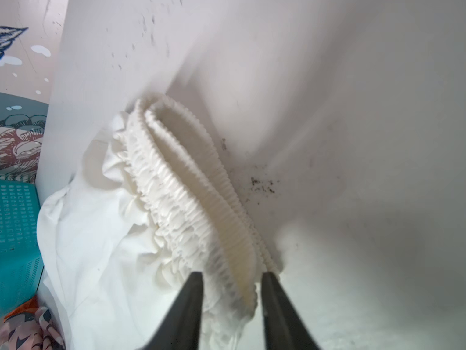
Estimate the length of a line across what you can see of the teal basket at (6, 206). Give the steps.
Real span ≈ 34.4 cm
Edge pixels: (5, 180), (12, 310)
Span in the image = √((12 - 5)² + (310 - 180)²) = 130 px
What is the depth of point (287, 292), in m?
0.119
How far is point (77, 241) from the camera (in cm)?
22.4
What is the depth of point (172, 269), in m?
0.136
